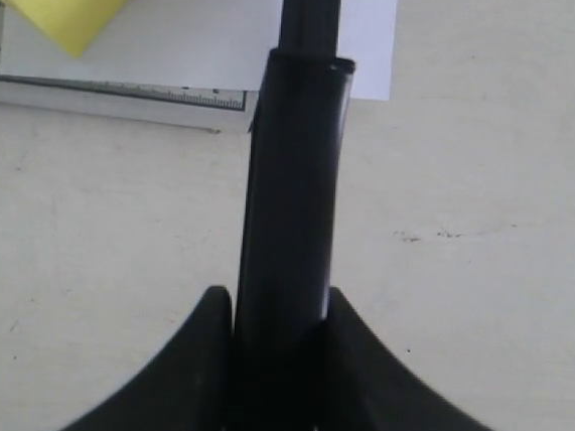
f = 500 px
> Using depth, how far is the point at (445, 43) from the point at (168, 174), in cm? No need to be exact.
13 cm.
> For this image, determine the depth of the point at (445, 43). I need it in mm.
209 mm.
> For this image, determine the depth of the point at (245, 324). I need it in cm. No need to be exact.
9 cm.
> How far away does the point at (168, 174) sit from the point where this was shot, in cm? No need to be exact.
20 cm.
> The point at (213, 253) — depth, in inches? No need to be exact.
8 in.
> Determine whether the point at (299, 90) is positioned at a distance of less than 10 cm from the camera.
Yes.
